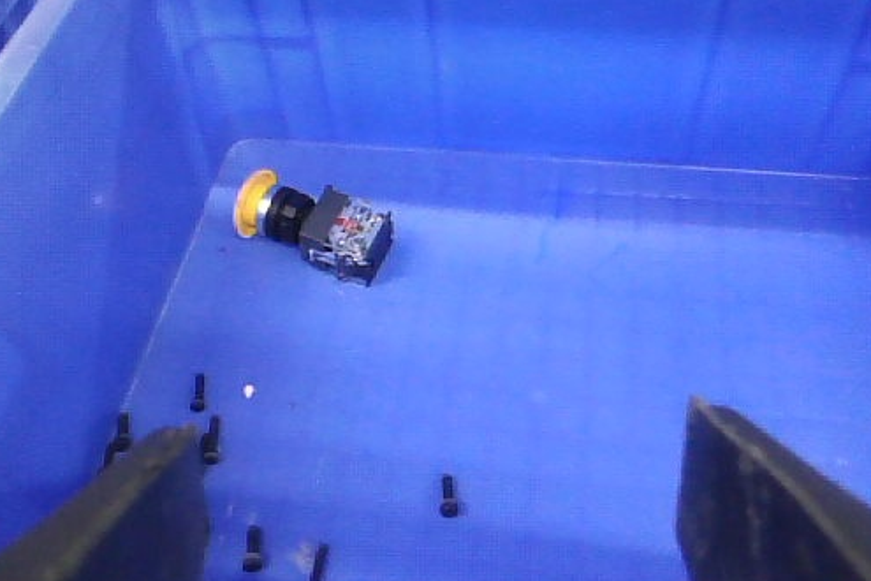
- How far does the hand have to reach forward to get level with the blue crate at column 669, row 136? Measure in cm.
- 36.6 cm.
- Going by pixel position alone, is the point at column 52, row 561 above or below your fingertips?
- In the image, the point at column 52, row 561 is below the fingertips.
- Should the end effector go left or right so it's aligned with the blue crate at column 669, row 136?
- I'm going with right.
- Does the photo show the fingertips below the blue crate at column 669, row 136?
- Yes.
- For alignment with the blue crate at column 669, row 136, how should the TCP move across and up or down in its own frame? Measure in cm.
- It's 12.7 cm to the right and 4.0 cm down in the gripper's frame.
